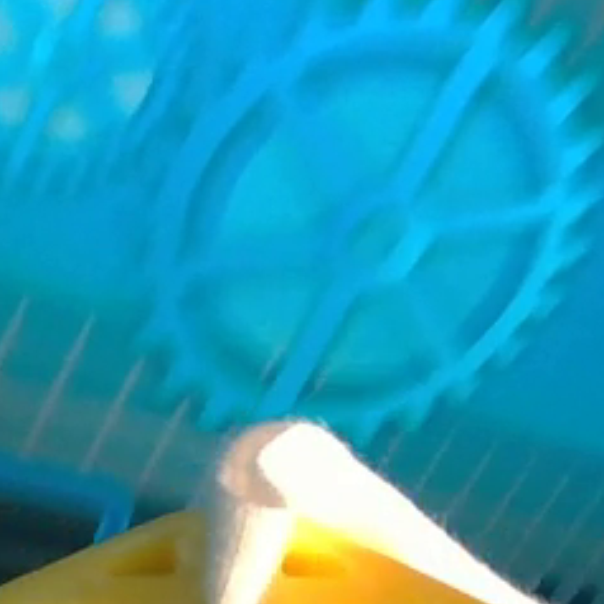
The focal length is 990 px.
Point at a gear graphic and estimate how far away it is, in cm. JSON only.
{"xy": [371, 214], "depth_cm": 54.8}
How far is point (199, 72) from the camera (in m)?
0.484
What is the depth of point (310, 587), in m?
0.076
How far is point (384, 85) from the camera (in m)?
0.516
